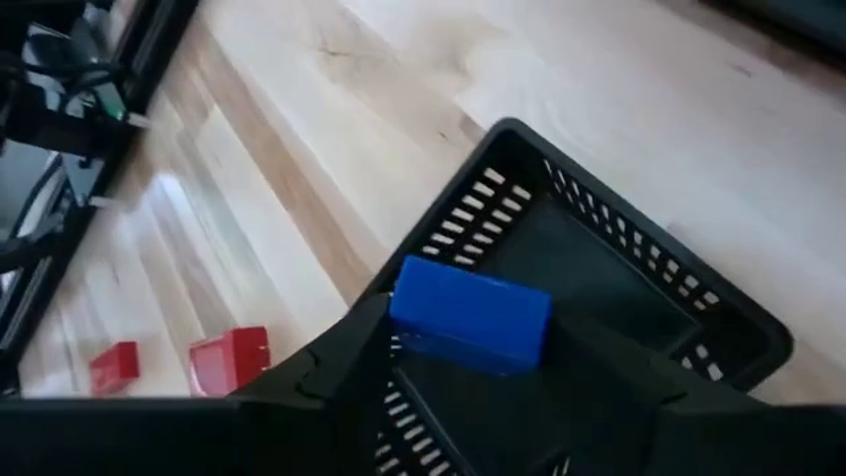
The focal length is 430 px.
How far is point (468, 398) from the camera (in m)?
0.21
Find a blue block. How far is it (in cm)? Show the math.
Location: (471, 314)
Edge pixels: (391, 297), (545, 339)
Apparent size = √((545 - 391)² + (339 - 297)²) = 160 px
Real size ≈ 3.4 cm
Depth = focal length · real size / apparent size = 430 · 3.4 / 160 = 9.1 cm
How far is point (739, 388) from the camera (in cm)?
11.6
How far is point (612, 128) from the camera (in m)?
0.19
